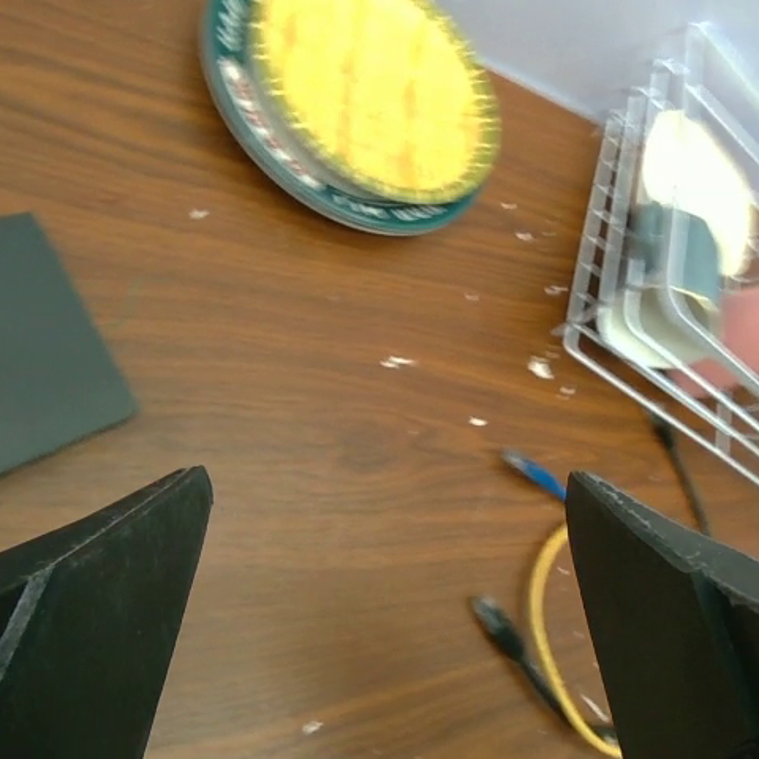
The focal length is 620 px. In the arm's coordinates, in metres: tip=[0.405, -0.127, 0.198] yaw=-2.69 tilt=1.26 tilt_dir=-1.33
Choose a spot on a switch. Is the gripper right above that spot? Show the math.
Switch: pixel (0, 356)
Where the gripper would land: (189, 547)
Error right in the picture ≈ -0.089 m
Error up in the picture ≈ 0.066 m
Picture right, in the arm's axes = (cos(yaw), sin(yaw)) = (cos(-2.69), sin(-2.69)) = (-0.900, -0.436)
Picture up, in the arm's axes = (-sin(yaw), cos(yaw)) = (0.436, -0.900)
Move = error right × picture right + error up × picture up = -0.089 × (-0.900, -0.436) + 0.066 × (0.436, -0.900) = (0.109, -0.021) m
Target = tip + move = (0.405, -0.127) + (0.109, -0.021) = (0.514, -0.148) m
Distance to move = √(0.109² + (-0.021)²) = 0.111 m
Lined up (within 0.02 m)? 0.111 ≥ 0.02, so no
